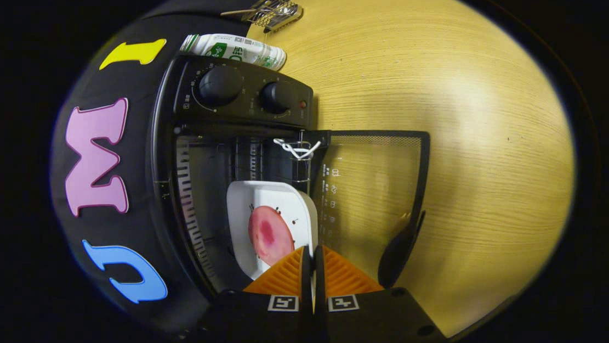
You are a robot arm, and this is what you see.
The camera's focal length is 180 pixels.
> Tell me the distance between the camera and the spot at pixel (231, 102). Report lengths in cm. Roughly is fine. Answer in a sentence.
Measured from the camera, the spot at pixel (231, 102) is 14cm away.
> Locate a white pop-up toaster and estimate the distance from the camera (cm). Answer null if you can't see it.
null
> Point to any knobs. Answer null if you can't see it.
(276, 97)
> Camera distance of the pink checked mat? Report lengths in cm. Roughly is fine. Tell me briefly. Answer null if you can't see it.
null
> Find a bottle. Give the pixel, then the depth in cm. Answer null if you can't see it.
(235, 50), 20cm
